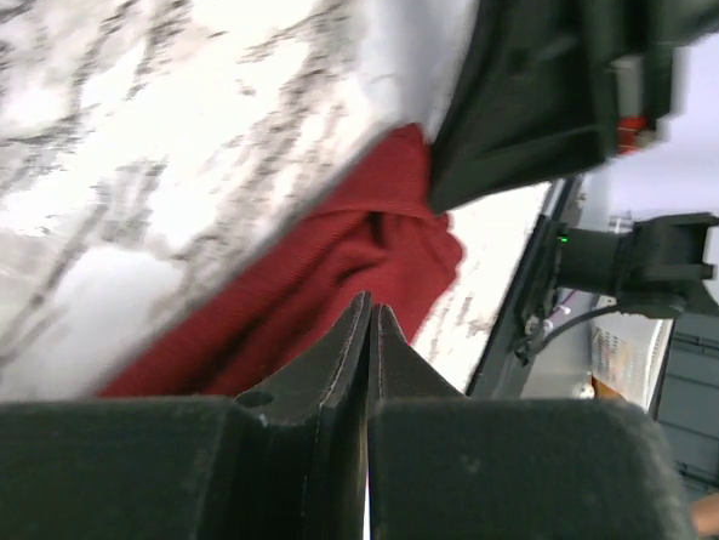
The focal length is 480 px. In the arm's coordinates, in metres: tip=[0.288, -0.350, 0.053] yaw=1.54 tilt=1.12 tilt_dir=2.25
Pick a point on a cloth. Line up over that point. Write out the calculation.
Cloth: at (376, 239)
Where the gripper would land: (302, 297)
Gap right in the picture ≈ 0.042 m
Gap up in the picture ≈ 0.012 m
Picture right, in the arm's axes = (cos(yaw), sin(yaw)) = (cos(1.54), sin(1.54)) = (0.031, 1.000)
Picture up, in the arm's axes = (-sin(yaw), cos(yaw)) = (-1.000, 0.031)
Move = gap right × picture right + gap up × picture up = 0.042 × (0.031, 1.000) + 0.012 × (-1.000, 0.031) = (-0.011, 0.042) m
Target = tip + move = (0.288, -0.350) + (-0.011, 0.042) = (0.277, -0.308) m
Distance to move = √((-0.011)² + 0.042²) = 0.043 m
Lined up to begin with (within 0.02 m)? 0.043 ≥ 0.02, so no
